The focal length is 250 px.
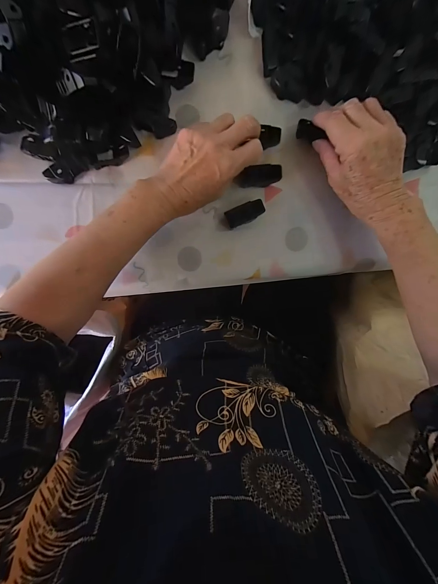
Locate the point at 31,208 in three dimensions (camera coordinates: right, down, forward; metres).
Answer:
(-0.241, -0.107, 0.319)

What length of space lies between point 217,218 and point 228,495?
289 mm

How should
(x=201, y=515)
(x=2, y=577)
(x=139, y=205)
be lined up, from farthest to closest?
(x=139, y=205) > (x=201, y=515) > (x=2, y=577)

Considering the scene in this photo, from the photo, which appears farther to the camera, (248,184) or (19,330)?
(248,184)

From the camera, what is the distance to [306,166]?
32.2cm

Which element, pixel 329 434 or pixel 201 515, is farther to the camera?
pixel 329 434

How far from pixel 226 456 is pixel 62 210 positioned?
13.28 inches

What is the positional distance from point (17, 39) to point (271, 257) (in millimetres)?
347

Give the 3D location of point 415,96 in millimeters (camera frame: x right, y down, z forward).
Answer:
(231, -229, 291)

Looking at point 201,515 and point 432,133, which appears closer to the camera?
point 201,515

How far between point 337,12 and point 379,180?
0.21 metres

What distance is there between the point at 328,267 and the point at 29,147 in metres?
0.42

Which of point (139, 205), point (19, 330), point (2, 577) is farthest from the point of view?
point (139, 205)

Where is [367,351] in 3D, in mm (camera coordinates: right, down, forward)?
(225, 90, 376)

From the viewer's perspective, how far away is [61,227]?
1.048 feet

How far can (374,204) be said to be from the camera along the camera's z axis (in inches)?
10.70

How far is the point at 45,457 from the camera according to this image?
184mm

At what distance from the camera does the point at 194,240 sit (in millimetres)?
329

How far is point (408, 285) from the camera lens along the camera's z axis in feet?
0.91

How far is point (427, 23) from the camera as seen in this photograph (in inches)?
11.02

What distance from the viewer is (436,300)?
0.26 meters

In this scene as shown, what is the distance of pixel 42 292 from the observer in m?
0.23

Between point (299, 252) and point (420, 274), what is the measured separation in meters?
0.13
